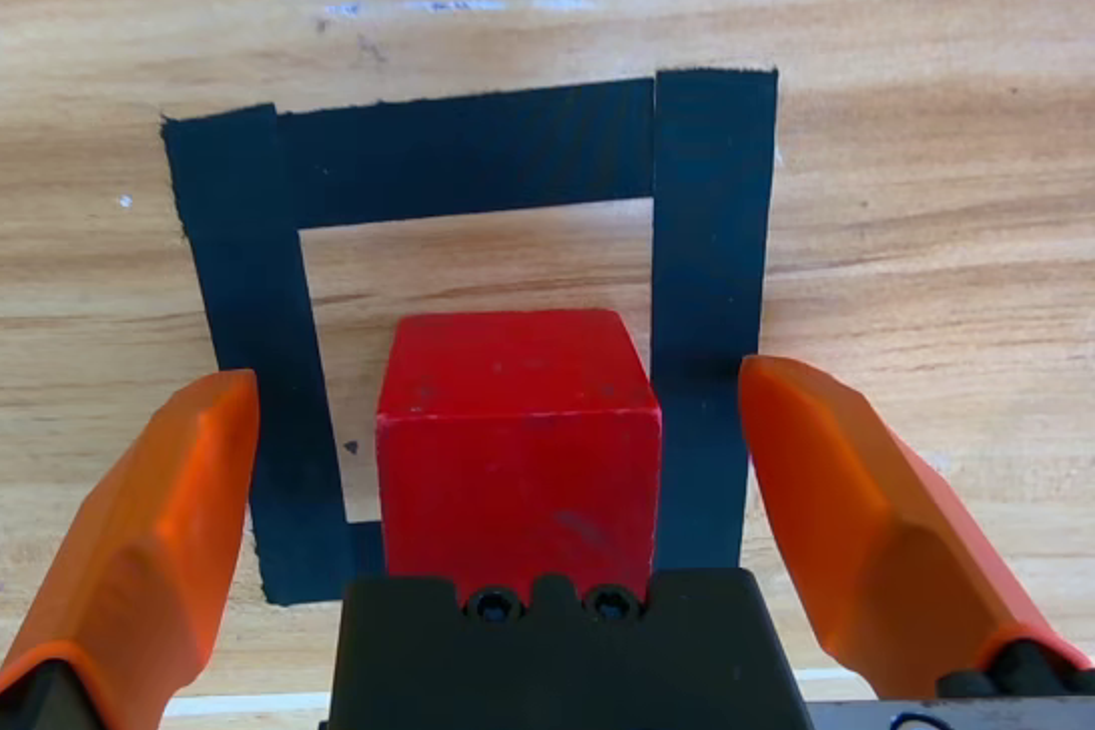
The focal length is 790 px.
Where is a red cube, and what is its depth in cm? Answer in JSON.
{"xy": [518, 418], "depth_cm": 10.6}
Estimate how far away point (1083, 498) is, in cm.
15.8
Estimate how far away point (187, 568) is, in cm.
10.1
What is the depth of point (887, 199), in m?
0.135
